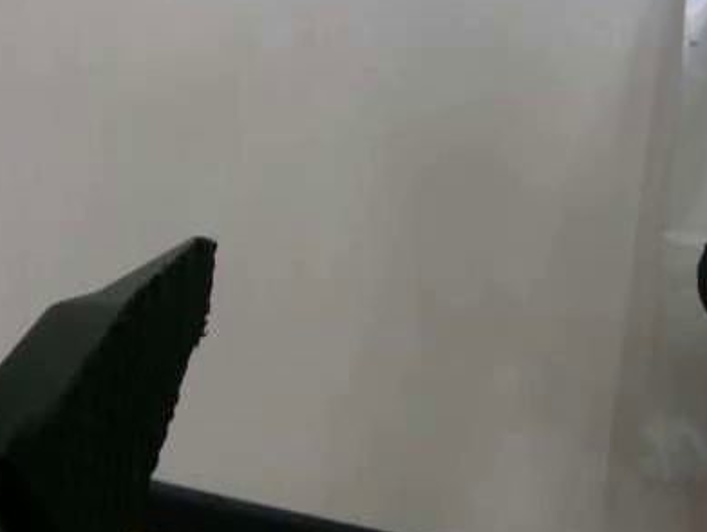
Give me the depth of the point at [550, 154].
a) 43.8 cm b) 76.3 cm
a) 43.8 cm

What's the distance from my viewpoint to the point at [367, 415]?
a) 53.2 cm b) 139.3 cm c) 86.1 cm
a) 53.2 cm

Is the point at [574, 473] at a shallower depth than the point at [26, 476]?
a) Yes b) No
b) No

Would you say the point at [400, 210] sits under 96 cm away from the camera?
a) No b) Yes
b) Yes

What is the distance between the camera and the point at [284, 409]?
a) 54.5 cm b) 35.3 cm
a) 54.5 cm

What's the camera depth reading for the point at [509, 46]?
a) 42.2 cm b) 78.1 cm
a) 42.2 cm

